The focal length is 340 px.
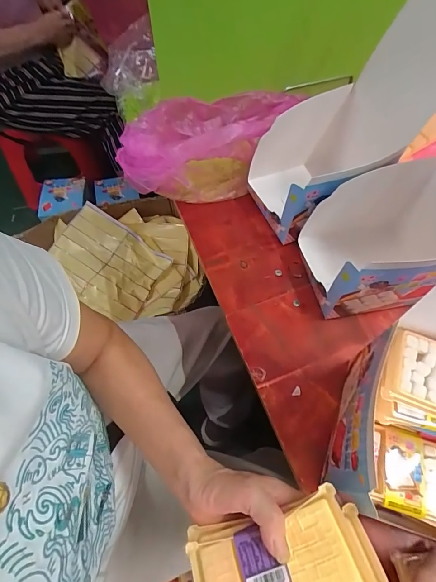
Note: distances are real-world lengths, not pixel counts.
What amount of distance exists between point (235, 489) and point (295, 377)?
7.86 inches

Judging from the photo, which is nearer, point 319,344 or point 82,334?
point 82,334

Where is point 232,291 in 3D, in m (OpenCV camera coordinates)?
(0.023, 0.000, 0.532)

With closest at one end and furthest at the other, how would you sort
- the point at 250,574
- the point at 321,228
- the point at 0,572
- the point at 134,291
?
the point at 0,572, the point at 250,574, the point at 321,228, the point at 134,291

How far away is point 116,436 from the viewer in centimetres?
42.5

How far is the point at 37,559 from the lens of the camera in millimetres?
234

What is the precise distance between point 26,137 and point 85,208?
42.2 centimetres

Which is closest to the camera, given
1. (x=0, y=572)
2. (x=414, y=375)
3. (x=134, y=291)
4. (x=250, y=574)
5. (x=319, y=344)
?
(x=0, y=572)

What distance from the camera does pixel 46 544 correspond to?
245mm

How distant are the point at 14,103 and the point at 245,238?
983 mm

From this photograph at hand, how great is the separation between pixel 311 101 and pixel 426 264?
295mm

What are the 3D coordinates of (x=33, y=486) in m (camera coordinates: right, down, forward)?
(-0.136, 0.145, 0.254)

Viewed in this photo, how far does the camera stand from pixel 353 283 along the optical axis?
41.8cm

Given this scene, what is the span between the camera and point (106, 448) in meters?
0.389

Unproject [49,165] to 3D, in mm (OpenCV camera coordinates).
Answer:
(-795, -594, 1629)

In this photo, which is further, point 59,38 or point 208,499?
point 59,38

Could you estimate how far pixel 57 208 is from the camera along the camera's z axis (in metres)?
1.168

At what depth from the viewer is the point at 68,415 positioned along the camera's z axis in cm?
28.6

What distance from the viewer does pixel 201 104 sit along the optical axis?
23.26 inches

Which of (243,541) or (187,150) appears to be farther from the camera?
(187,150)

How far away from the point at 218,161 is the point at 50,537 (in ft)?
1.832

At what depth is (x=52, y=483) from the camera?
27.2 cm

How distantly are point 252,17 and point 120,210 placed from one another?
888 mm
